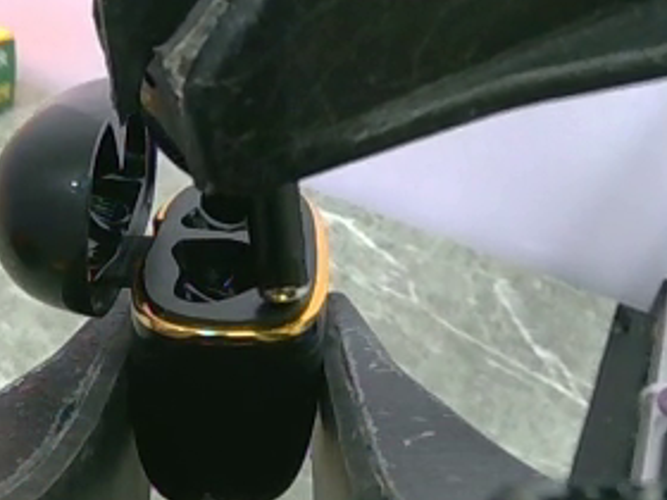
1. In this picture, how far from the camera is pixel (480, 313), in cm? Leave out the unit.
67.3
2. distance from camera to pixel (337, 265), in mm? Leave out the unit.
689
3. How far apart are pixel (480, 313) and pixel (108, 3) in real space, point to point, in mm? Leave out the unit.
599
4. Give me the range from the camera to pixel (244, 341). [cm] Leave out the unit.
10.8
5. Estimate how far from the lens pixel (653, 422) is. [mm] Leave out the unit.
601
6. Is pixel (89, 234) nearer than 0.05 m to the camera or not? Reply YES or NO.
NO
